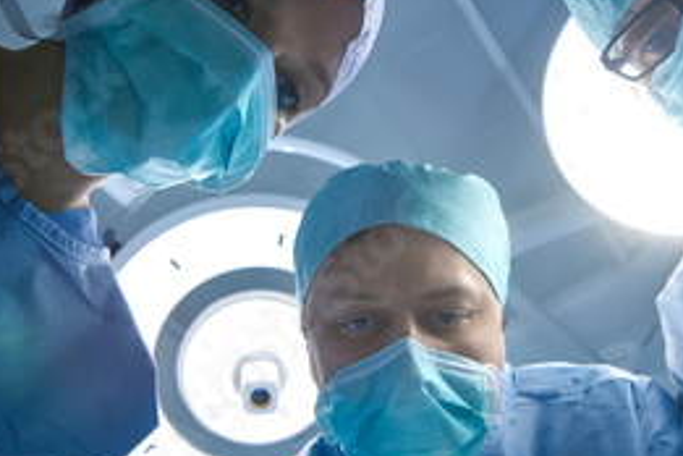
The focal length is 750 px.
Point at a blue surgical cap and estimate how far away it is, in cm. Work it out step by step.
Position in the image: (409, 208)
Opposite edges: (302, 213), (503, 218)
Span in pixels = √((503 − 302)² + (218 − 213)²) = 201 px
Physical span ≈ 18.0 cm
Depth = focal length × physical span ÷ span in pixels = 750 × 18.0 ÷ 201 = 67.2 cm
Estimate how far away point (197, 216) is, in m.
0.780
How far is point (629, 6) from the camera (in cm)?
59.1
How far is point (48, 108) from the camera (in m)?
0.480
